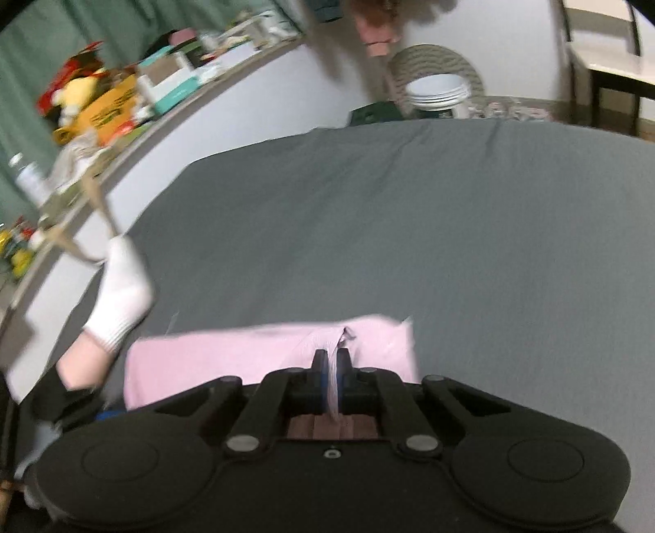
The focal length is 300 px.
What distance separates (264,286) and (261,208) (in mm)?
142

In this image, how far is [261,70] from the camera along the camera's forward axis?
2.683ft

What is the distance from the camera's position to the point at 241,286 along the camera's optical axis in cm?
31.5

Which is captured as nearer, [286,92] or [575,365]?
[575,365]

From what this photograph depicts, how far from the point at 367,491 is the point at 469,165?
307 mm

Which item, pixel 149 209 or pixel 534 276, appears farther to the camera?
pixel 149 209

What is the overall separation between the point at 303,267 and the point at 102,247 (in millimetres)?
590

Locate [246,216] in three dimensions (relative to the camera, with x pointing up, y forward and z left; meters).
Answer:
(0.096, 0.397, 0.118)

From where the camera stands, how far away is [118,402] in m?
0.295

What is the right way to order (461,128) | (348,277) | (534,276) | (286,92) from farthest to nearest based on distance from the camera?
(286,92) → (461,128) → (348,277) → (534,276)

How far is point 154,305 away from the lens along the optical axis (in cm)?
37.9

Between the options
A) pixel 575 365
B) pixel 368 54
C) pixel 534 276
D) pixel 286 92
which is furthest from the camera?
pixel 368 54

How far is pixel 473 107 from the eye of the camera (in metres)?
0.923

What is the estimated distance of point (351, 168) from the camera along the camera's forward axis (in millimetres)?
353

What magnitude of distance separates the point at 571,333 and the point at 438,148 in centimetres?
24.4

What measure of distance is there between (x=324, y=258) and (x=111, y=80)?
1095mm

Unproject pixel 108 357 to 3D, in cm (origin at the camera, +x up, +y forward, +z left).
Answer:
(-9.7, 33.6, 31.6)

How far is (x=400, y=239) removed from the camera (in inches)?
10.13

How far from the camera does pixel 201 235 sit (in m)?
0.428

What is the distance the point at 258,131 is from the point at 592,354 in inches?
39.68

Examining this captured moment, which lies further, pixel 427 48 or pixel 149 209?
pixel 427 48

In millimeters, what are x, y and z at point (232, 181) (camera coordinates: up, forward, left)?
(187, 495, 178)

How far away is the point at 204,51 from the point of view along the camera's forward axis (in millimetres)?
866
